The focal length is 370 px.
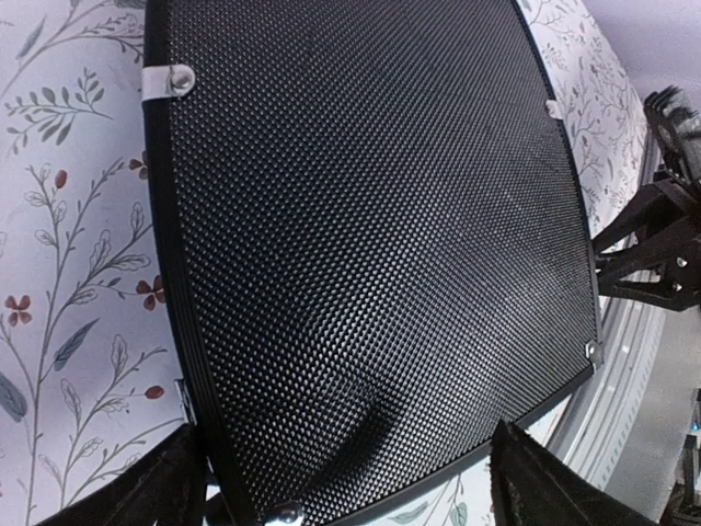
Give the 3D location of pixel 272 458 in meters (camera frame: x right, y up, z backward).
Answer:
(-0.021, -0.056, -0.092)

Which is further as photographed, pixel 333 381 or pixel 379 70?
pixel 379 70

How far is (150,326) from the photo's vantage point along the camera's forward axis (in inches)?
5.40

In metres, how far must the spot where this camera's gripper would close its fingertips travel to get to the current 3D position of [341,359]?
0.03

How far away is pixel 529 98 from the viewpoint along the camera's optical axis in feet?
0.54

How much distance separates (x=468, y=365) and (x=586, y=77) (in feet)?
1.30

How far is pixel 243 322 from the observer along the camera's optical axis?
0.309 feet

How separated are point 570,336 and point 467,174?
0.10m

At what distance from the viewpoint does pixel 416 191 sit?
0.12 metres

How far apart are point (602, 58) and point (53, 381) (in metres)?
0.63

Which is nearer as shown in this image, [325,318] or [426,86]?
[325,318]

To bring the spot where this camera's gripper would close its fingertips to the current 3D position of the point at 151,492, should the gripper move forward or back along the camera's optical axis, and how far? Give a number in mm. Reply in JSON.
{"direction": "back", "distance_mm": 32}

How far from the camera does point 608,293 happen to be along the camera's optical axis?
201 mm

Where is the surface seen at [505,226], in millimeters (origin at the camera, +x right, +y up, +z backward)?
(65, 13, -143)

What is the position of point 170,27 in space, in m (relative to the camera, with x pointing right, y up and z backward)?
(-0.055, 0.072, -0.092)

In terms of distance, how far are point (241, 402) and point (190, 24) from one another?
11.4 centimetres

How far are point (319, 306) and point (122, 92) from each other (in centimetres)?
13.4

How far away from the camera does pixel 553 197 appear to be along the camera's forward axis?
0.16 m

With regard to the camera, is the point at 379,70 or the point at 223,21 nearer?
the point at 223,21

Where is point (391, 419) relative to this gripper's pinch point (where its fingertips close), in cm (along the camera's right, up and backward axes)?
(1.4, 0.1, -1.7)

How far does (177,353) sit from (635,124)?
593 millimetres

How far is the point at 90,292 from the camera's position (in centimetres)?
12.7

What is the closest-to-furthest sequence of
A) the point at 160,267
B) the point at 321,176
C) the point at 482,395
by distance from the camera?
the point at 160,267
the point at 321,176
the point at 482,395

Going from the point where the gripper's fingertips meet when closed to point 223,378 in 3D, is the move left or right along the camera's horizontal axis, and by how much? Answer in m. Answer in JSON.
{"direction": "left", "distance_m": 0.032}

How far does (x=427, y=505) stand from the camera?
0.19 metres

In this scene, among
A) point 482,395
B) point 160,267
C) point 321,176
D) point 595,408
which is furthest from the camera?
point 595,408

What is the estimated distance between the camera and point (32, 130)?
0.12 m
